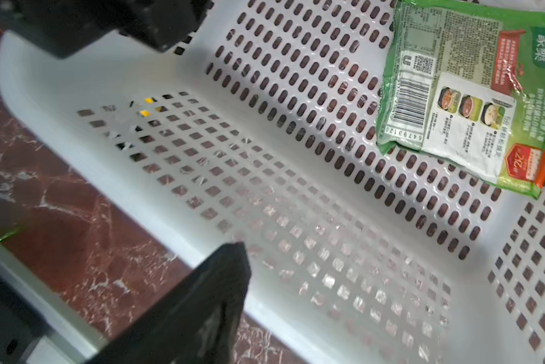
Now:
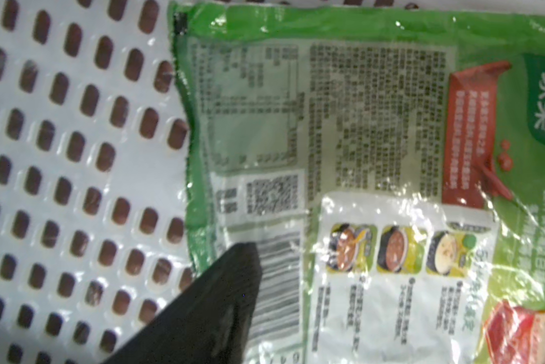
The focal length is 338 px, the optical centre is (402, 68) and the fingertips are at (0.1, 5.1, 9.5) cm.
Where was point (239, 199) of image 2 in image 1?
[411, 61]
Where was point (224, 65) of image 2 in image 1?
[415, 12]
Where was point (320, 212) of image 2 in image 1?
[438, 79]
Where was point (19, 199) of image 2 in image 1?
[317, 57]
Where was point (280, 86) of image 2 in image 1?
[433, 23]
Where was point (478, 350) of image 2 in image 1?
[501, 169]
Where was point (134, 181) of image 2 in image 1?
[362, 58]
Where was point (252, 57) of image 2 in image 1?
[425, 10]
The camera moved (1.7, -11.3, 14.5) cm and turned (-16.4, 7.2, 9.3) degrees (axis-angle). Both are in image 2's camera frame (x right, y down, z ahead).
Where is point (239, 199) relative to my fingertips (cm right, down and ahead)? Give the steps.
In image 1: (411, 61)
Lens distortion: small
Corrected for the turn = (411, 61) rotated by (16.4, -7.2, -9.3) degrees = (358, -37)
Disparity in y = -37 - 199 = -236 px
Pixels from centre = -37 - 68 = -105 px
Depth = (focal length · move down - pixels from centre · move ahead) / disparity = (338 · (-11.3) - (-105) · 14.5) / (-236) = (-3819.4 - (-1522.5)) / (-236) = -2296.9 / (-236) = 9.7 cm
Right of the camera ≈ -4.7 cm
Down from the camera ≈ 3.5 cm
From the fingertips = (right, down, depth) - fingertips = (-4.7, 3.5, 9.7) - (0.1, 5.1, 9.5) = (-4.8, -1.6, 0.2) cm
If I closed now, would that point be between the fingertips? maybe
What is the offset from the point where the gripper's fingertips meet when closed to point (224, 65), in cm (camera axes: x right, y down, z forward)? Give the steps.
In image 1: (415, 12)
Lens distortion: small
Corrected for the turn = (415, 12) rotated by (16.4, -7.2, -9.3) degrees = (353, -94)
Disparity in y = -94 - 65 = -159 px
Pixels from centre = -94 - 68 = -162 px
Depth = (focal length · move down - pixels from centre · move ahead) / disparity = (338 · (-11.3) - (-162) · 14.5) / (-159) = (-3819.4 - (-2349)) / (-159) = -1470.4 / (-159) = 9.2 cm
Right of the camera = (x - centre x) · depth / focal length = (224 - 402) · 9.2 / 338 = -4.8 cm
Down from the camera = (y - centre y) · depth / focal length = (65 - 68) · 9.2 / 338 = -0.1 cm
From the fingertips = (right, down, depth) - fingertips = (-4.8, -0.1, 9.2) - (0.1, 5.1, 9.5) = (-4.9, -5.2, -0.3) cm
If I closed now, would that point be between the fingertips? no
